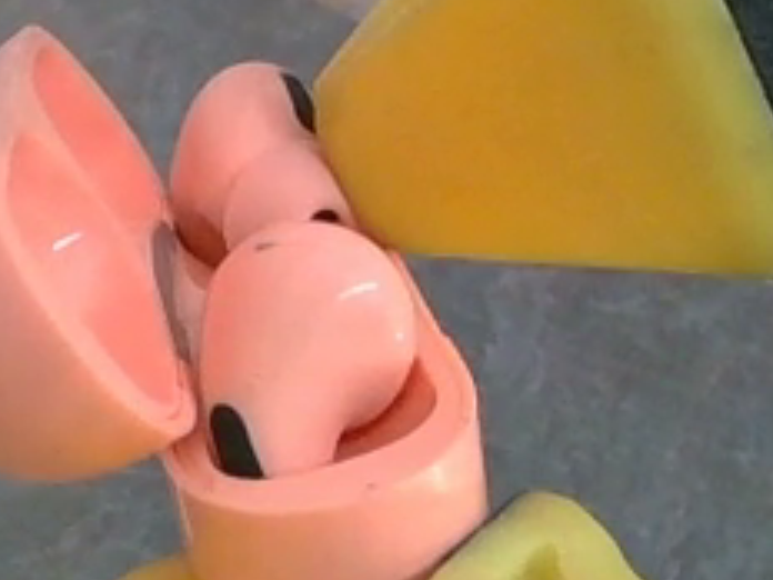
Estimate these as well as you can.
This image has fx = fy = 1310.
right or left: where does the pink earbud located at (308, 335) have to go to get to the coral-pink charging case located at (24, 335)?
left
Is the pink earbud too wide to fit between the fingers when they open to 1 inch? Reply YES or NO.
NO
